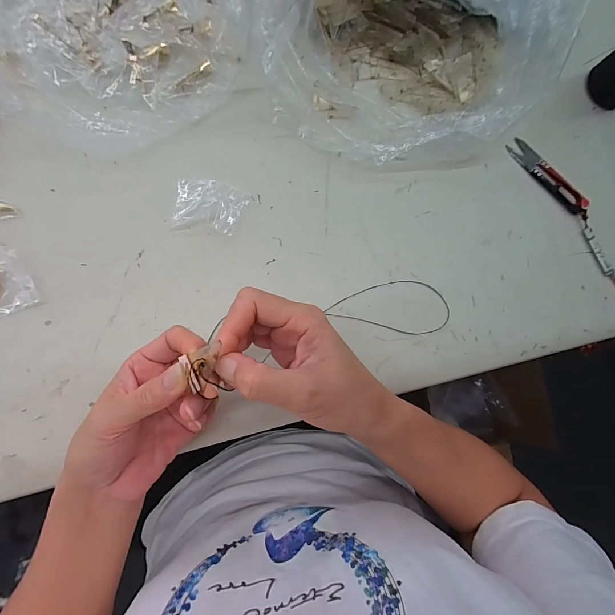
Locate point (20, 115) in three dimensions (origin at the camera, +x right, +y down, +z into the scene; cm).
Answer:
(-25.9, -17.3, 28.7)

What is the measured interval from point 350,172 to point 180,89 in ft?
0.602

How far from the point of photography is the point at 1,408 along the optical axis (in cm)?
26.1

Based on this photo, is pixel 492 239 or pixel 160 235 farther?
pixel 492 239

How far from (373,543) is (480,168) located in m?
0.362

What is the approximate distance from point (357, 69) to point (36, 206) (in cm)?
33.9

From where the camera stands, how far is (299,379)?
182 millimetres

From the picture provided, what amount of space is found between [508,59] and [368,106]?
0.481ft

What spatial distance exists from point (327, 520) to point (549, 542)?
0.546 ft

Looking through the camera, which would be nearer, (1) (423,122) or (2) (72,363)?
(2) (72,363)

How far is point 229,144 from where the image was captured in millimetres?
312

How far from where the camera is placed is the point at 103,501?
0.719 feet

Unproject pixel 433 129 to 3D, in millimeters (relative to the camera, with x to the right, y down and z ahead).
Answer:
(126, -177, 318)

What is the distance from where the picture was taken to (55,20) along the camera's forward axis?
28.8 centimetres

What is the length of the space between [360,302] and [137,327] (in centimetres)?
20.4

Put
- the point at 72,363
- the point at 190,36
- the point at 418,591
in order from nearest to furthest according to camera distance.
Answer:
the point at 418,591, the point at 72,363, the point at 190,36

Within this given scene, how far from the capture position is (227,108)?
0.314 m

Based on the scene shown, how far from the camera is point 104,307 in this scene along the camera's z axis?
0.915 feet

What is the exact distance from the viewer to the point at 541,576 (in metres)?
0.218

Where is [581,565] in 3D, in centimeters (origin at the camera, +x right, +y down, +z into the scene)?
(19.4, 18.3, 22.6)

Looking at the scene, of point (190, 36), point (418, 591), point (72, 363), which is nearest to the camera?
point (418, 591)

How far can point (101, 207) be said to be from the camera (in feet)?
0.956
